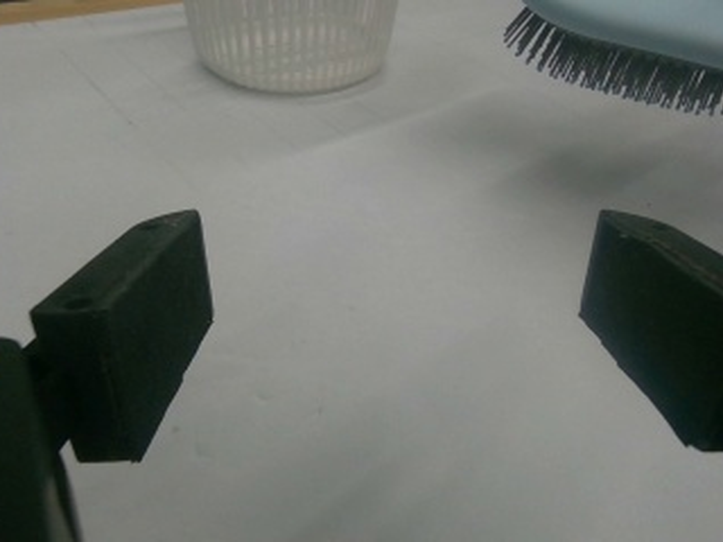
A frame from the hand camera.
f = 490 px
**Question:** Compute the depth of point (473, 186) in camera coordinates. In centimeters, please.
**Answer:** The camera is separated from point (473, 186) by 25 centimetres.

**Question:** How far does point (380, 82) lie from the point of view of this shot in centimeters?
**Answer:** The camera is separated from point (380, 82) by 33 centimetres.

**Question:** Which one is deeper in the image, point (53, 145) or point (84, 82)?
**Answer:** Comparing point (53, 145) and point (84, 82), the more distant object is point (84, 82).

**Question:** Please determine whether point (495, 62) is closer to the camera than point (59, 197).
**Answer:** No.

**Question:** For this image, determine the depth of point (86, 62). In centimeters, please.
**Answer:** Point (86, 62) sits 30 centimetres from the camera.

**Question:** how far is it point (495, 62) to point (84, 82)
In centimeters, please.
**Answer:** The direct distance between point (495, 62) and point (84, 82) works out to 29 centimetres.

